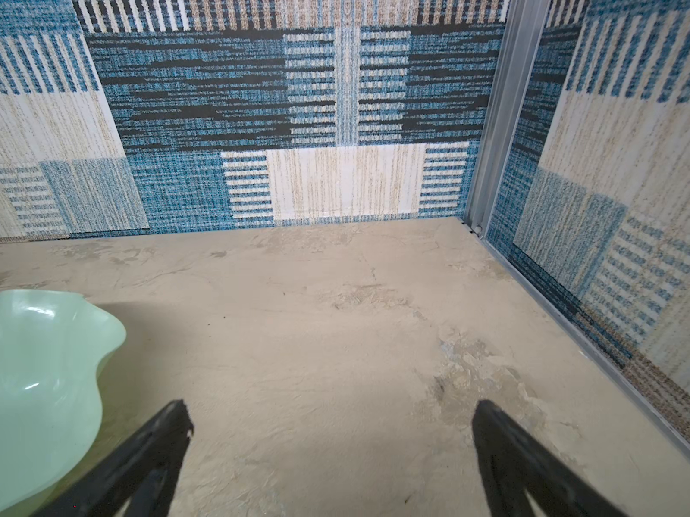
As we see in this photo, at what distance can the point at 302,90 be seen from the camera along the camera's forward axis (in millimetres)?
412

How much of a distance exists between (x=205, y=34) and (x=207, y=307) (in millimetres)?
330

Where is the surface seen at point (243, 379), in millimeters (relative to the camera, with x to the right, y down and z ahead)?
(-85, 95, 242)

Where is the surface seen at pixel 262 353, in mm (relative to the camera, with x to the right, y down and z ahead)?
(-76, 81, 264)

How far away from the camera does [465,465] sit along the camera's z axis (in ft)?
0.642

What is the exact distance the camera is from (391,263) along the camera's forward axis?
1.257 ft

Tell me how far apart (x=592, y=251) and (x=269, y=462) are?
37.8cm

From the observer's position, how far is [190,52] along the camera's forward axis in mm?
374

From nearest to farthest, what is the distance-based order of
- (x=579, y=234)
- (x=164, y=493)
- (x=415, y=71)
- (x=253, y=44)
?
1. (x=164, y=493)
2. (x=579, y=234)
3. (x=253, y=44)
4. (x=415, y=71)

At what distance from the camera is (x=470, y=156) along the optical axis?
19.11 inches

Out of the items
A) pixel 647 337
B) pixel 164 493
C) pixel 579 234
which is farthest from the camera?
pixel 579 234

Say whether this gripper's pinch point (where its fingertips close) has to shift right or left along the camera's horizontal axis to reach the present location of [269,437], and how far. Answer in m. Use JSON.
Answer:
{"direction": "left", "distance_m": 0.048}

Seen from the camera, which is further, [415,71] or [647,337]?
[415,71]

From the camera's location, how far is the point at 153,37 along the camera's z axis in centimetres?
36.1

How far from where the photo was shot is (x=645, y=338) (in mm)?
290

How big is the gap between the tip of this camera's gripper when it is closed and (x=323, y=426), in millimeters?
136

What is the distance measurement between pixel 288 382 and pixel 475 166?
17.16 inches

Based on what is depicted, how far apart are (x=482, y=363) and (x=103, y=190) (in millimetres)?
567

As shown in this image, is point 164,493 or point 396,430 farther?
point 396,430

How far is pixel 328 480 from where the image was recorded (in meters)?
0.186

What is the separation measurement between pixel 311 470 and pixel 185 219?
1.407 feet

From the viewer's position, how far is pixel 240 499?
17.6cm

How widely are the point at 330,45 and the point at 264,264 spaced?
0.291 m

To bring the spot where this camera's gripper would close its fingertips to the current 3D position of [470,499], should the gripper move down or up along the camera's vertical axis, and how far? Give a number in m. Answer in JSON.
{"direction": "down", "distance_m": 0.087}

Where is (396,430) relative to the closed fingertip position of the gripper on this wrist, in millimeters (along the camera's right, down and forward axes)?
(42, 66, 118)

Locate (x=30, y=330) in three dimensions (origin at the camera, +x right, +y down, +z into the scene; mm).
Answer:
(-248, 53, 217)

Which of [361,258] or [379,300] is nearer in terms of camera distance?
[379,300]
